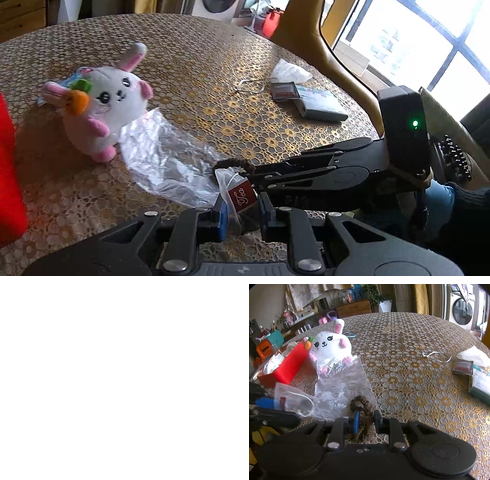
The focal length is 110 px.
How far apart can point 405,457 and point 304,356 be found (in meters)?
0.399

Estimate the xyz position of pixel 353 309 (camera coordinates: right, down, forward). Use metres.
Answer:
(-0.202, -1.127, 1.329)

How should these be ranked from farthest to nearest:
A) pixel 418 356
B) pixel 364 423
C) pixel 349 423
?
pixel 418 356 → pixel 364 423 → pixel 349 423

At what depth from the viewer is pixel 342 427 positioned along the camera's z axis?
7.9 centimetres

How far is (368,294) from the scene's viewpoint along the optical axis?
4.212 feet

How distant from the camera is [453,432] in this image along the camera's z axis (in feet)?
0.398

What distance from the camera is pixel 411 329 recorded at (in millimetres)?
341

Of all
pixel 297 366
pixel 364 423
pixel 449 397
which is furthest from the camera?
pixel 297 366

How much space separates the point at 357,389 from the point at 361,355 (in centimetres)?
11.4

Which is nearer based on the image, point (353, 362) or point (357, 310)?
point (353, 362)

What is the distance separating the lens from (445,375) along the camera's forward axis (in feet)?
0.625

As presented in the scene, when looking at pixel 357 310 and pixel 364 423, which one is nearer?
pixel 364 423

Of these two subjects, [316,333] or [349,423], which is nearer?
[349,423]

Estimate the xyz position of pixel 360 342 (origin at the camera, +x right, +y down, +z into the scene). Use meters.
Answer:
(-0.022, -0.137, 0.328)

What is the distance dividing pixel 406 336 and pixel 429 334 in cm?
8.6

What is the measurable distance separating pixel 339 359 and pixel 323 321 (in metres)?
1.669

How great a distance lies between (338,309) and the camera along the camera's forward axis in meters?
1.317

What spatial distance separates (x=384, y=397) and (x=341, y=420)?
0.111 m

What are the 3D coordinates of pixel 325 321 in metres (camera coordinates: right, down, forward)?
(-0.664, -1.035, 1.460)

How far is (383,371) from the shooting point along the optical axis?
22.8 centimetres

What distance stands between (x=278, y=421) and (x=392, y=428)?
10.9 cm

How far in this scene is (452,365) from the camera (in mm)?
204

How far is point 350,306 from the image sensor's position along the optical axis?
129.1 cm
